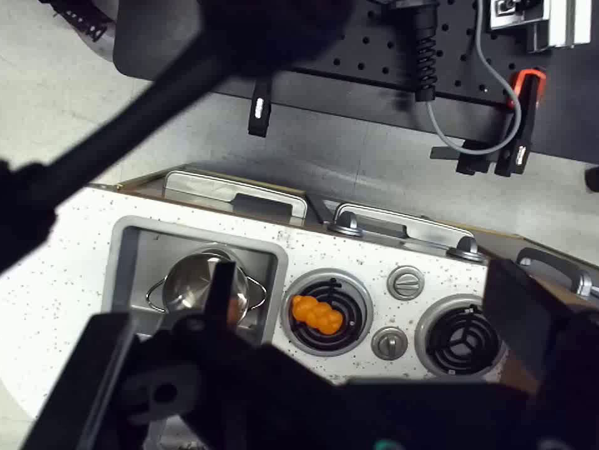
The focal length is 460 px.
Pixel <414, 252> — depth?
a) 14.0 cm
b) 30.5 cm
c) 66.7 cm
c

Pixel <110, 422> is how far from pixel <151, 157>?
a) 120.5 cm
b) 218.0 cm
a

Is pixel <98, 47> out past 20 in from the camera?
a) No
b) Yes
b

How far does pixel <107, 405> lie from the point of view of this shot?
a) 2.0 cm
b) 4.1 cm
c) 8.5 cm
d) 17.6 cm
c

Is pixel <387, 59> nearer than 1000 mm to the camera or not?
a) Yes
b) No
a

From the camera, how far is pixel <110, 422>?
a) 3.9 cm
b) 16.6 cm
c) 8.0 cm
c

